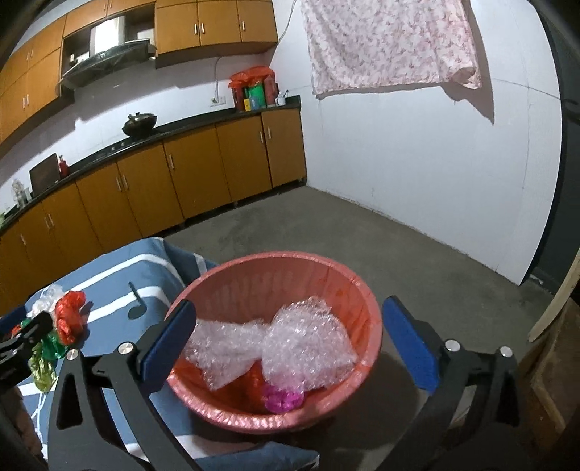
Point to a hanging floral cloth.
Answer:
(391,44)

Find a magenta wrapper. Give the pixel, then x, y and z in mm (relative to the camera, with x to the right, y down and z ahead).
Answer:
(283,399), at (-12, 269, 298)

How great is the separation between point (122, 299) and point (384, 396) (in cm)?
70.2

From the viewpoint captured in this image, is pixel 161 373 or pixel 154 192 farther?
pixel 154 192

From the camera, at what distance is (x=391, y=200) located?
1309 mm

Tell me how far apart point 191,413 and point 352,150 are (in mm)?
1574

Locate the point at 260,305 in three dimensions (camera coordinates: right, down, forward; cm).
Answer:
(-5.4, 12.7, 39.2)

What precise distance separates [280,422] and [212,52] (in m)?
2.337

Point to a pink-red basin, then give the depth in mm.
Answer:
(290,268), 364 mm

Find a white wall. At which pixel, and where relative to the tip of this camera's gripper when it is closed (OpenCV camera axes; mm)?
[416, 163], offset (690, -433, 911)

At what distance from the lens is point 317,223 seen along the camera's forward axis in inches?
56.99

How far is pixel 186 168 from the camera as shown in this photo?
1456 mm

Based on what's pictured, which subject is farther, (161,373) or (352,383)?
(352,383)

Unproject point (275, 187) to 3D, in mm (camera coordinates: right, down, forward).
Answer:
(-140, -452, 2057)

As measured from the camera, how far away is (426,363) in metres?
0.061

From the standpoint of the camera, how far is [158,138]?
125.2cm

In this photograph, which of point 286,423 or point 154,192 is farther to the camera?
point 154,192

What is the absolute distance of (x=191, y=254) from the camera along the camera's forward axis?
0.625 meters

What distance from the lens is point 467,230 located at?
900 millimetres

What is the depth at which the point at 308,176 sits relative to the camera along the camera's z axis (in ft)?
6.594

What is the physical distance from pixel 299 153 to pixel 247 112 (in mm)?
606
